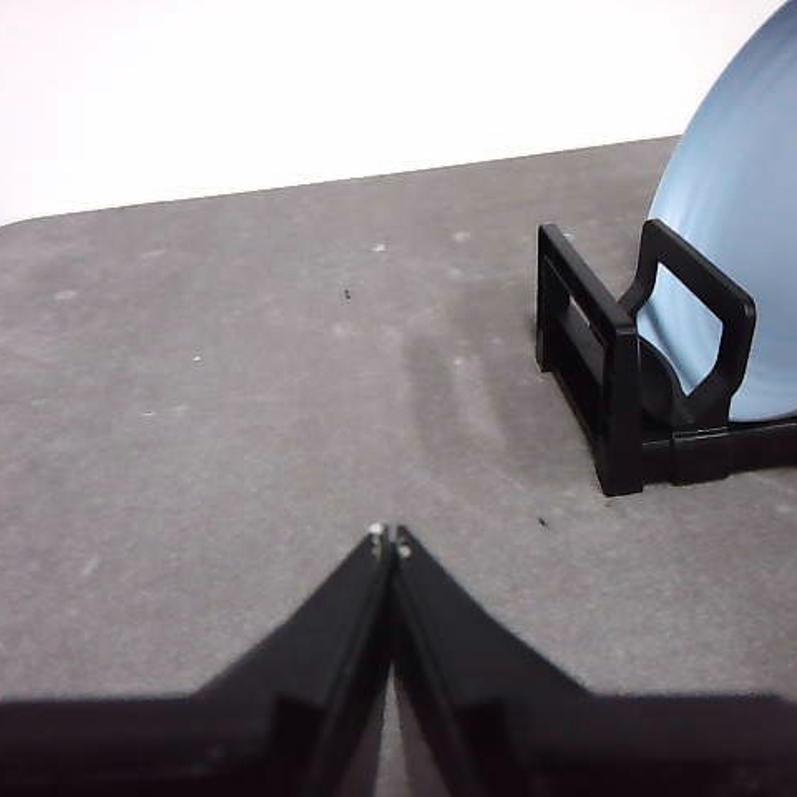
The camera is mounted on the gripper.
Move the end effector until it points at the blue plate at pixel (792, 218) — how far in each direction, sideways and vertical in m? 0.185 right and 0.028 up
How deep is the blue plate at pixel (792, 218) relative to the fingertips, in the gripper's pointing direction in m? Leave out the unit. 0.240
lateral delta fingertips to the plate rack at pixel (626, 374)
I need it in m. 0.091 right
What's the along-axis gap between the gripper tips and the plate rack at pixel (626, 374) in m? Leave out the unit. 0.160
